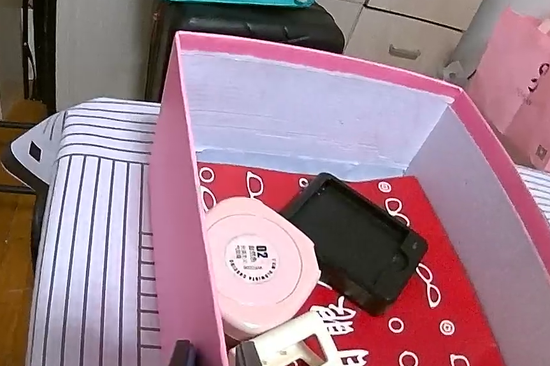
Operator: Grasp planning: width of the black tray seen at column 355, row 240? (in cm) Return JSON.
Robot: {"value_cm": 8.9}
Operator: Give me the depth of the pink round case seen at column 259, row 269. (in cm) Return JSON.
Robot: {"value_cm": 25.2}
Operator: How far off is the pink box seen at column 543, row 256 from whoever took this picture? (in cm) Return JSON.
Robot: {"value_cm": 22.8}
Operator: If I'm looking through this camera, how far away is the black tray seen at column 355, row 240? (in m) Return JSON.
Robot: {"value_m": 0.289}
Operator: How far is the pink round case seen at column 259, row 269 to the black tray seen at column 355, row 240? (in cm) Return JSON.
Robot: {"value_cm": 7.6}
